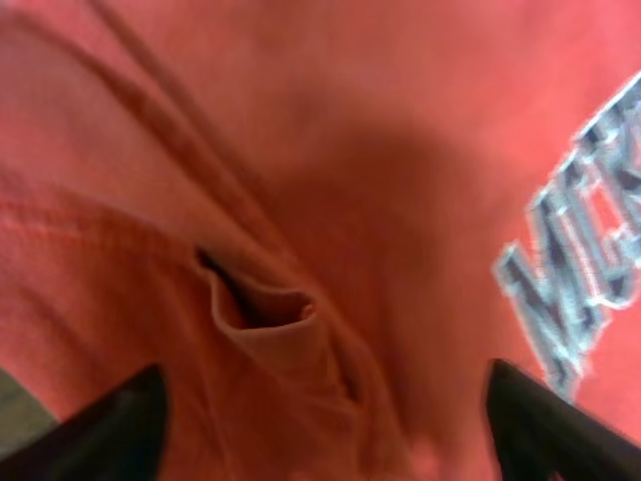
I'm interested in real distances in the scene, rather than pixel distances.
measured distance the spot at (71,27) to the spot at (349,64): 79 mm
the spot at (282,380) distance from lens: 108 mm
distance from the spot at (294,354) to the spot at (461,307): 50 mm
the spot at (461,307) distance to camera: 123 mm
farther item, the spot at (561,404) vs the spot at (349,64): The spot at (349,64)
